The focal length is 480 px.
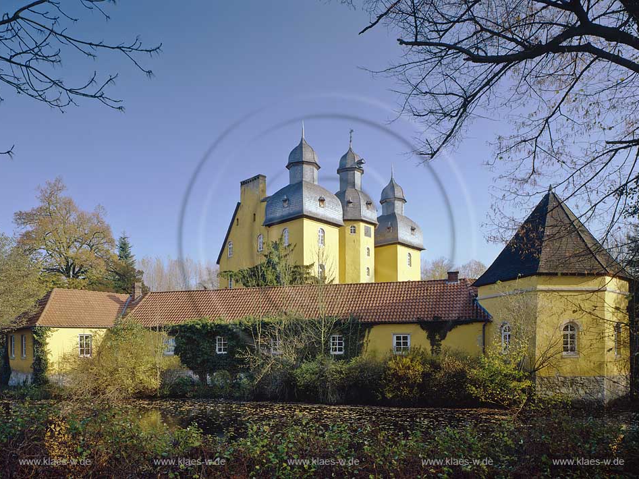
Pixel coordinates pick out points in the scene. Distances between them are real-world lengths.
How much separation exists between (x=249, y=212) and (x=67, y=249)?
491 inches

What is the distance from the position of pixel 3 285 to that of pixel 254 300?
10750mm

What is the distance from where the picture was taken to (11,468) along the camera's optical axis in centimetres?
570

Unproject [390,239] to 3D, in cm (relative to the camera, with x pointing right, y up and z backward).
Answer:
(554, 2, -3768)

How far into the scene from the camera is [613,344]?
15.8m

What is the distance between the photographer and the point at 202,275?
43.8m

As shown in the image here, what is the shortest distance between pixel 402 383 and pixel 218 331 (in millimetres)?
8523

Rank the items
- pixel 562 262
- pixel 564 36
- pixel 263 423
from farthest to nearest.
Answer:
1. pixel 263 423
2. pixel 562 262
3. pixel 564 36

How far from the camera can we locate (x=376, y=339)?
1955 centimetres

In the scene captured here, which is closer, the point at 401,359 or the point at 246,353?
the point at 401,359

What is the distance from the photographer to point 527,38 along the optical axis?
5.78m

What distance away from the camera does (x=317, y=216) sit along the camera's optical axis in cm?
3138

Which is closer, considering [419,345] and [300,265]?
[419,345]

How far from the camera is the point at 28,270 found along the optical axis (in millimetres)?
21959

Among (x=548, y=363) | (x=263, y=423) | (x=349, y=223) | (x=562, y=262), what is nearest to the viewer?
(x=562, y=262)

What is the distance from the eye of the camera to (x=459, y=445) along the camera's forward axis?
659 cm

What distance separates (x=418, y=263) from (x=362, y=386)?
2317 cm

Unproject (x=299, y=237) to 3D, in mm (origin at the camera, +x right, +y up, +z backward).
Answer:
(-1243, 105, -30832)

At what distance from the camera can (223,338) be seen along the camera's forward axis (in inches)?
827

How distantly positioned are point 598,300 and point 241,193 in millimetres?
24613

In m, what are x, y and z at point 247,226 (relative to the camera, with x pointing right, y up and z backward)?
(-5.07, 0.93, -34.38)

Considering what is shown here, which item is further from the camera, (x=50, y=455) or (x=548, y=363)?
(x=548, y=363)

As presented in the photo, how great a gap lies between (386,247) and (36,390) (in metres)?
25.1
